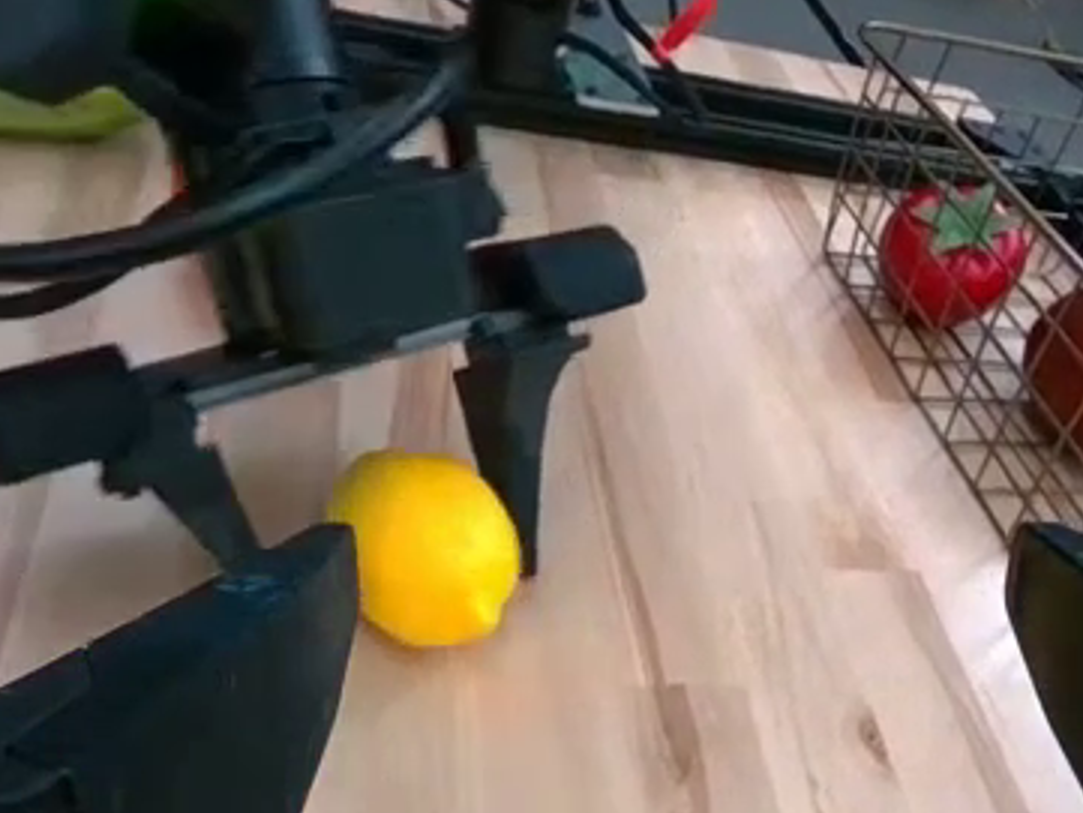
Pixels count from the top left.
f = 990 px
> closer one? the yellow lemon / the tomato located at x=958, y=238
yellow lemon
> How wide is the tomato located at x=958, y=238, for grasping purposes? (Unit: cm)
7.0
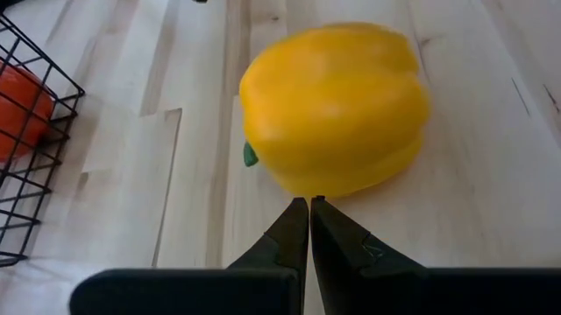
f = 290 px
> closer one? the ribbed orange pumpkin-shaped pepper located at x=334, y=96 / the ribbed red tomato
ribbed orange pumpkin-shaped pepper
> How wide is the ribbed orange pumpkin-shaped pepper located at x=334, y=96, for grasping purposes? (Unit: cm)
7.4
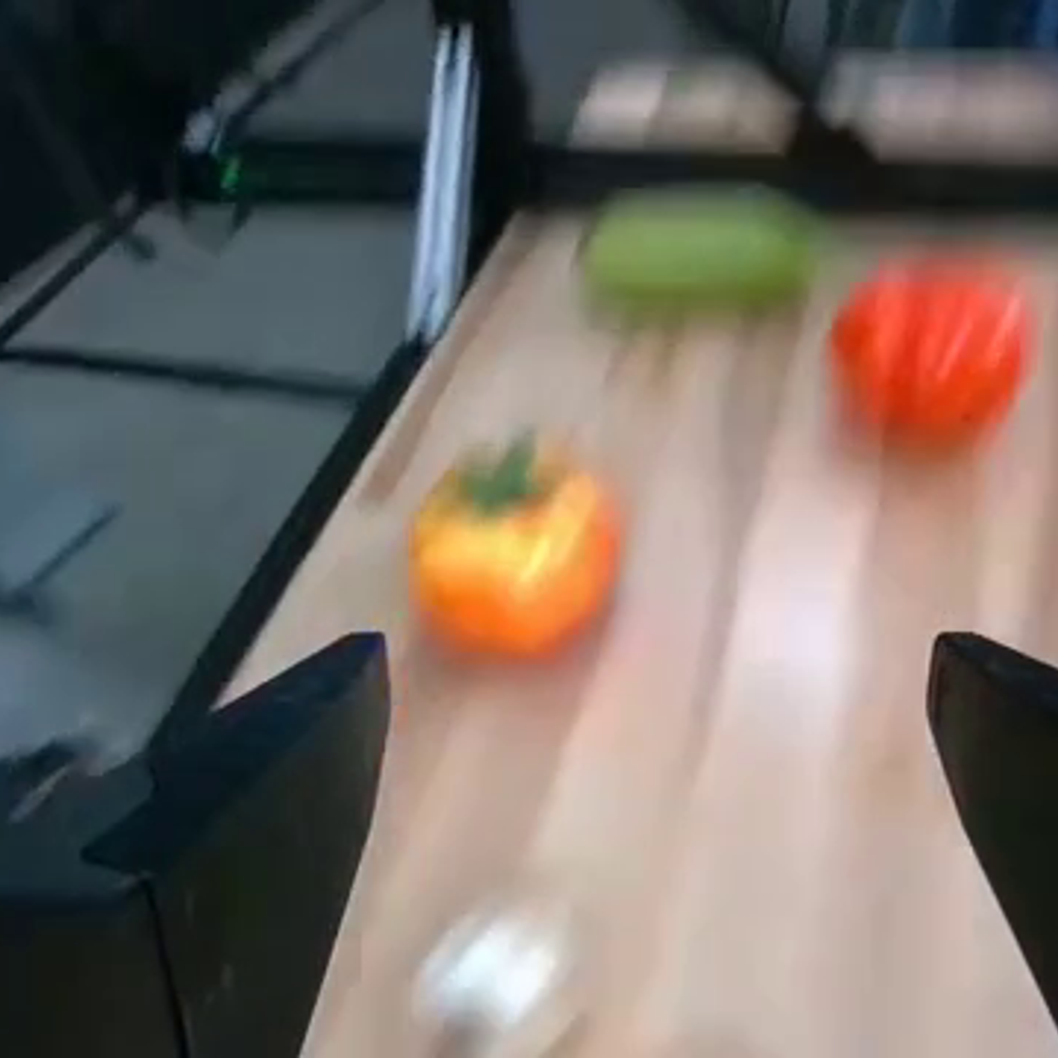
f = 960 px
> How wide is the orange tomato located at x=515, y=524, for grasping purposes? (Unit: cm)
7.3
